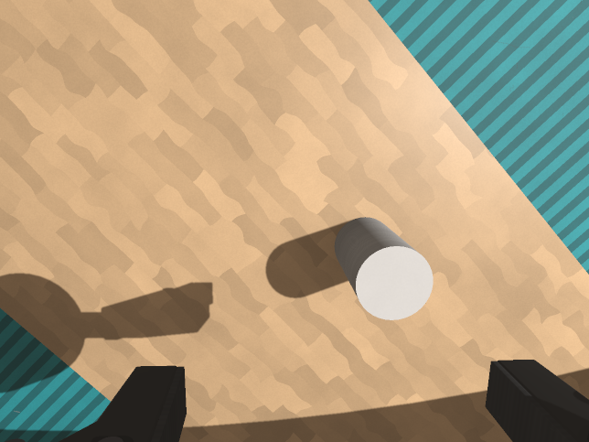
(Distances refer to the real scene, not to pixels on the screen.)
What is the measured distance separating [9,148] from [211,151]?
0.106 meters

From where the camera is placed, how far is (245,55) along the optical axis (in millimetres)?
220

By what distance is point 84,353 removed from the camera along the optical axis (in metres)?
0.249

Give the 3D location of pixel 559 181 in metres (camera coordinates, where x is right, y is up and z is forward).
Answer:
(0.147, 0.022, 0.244)

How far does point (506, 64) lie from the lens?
22.9cm

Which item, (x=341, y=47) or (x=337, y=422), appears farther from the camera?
(x=337, y=422)

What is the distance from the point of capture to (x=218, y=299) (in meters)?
0.247

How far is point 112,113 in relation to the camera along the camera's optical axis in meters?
0.222

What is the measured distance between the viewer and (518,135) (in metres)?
0.237

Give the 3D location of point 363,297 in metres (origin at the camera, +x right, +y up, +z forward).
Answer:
(0.030, -0.033, 0.185)

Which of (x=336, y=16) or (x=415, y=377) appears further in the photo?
(x=415, y=377)

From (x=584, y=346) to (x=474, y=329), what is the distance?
7.0cm

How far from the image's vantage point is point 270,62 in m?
0.222

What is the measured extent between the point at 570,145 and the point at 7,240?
0.313 metres

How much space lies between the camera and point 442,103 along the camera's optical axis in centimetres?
23.1

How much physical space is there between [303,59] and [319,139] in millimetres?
42
